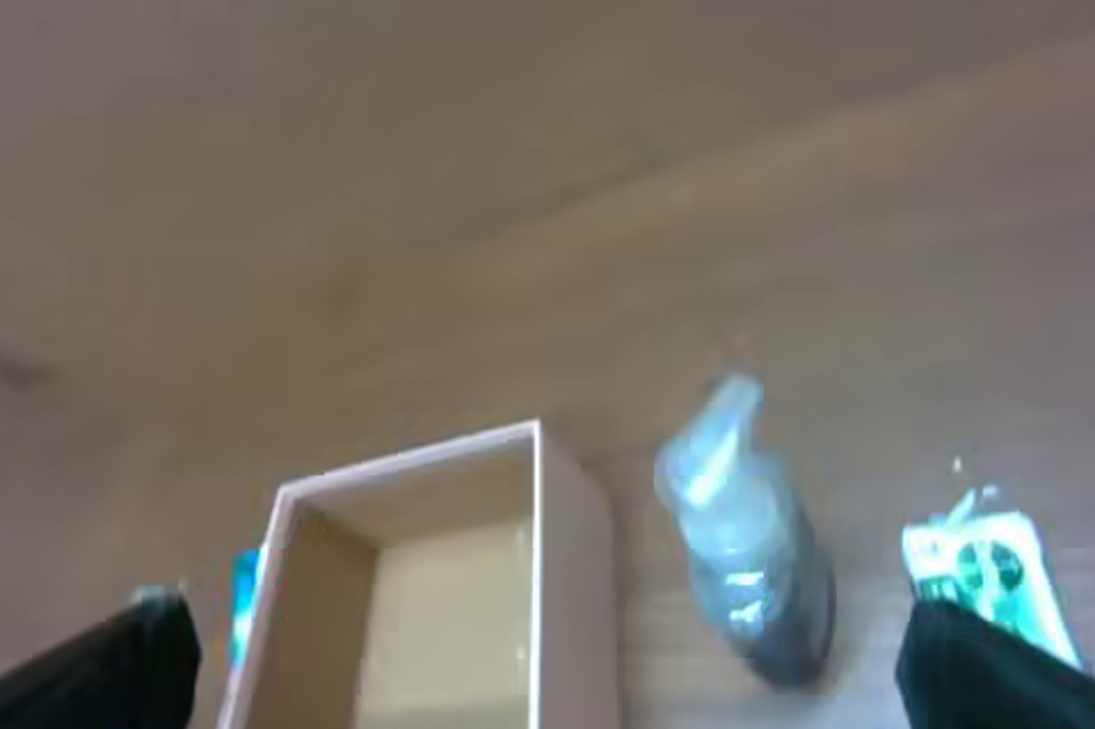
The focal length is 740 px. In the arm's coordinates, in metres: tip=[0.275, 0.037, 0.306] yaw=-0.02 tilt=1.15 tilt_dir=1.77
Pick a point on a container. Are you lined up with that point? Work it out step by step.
Container: pixel (538, 583)
Where the gripper would land if it went straight down: below the image
Offset right in the image ≈ -0.103 m
Offset up in the image ≈ 0.106 m
Image right, in the arm's axes = (cos(yaw), sin(yaw)) = (cos(-0.02), sin(-0.02)) = (1.000, -0.020)
Image up, in the arm's axes = (-sin(yaw), cos(yaw)) = (0.020, 1.000)
Move = offset right × image right + offset up × image up = -0.103 × (1.000, -0.020) + 0.106 × (0.020, 1.000) = (-0.101, 0.108) m
Goal = tip + move = (0.275, 0.037) + (-0.101, 0.108) = (0.174, 0.145) m
Length of the move = √((-0.101)² + 0.108²) = 0.148 m
Lined up (within 0.02 m)? 0.148 ≥ 0.02, so no
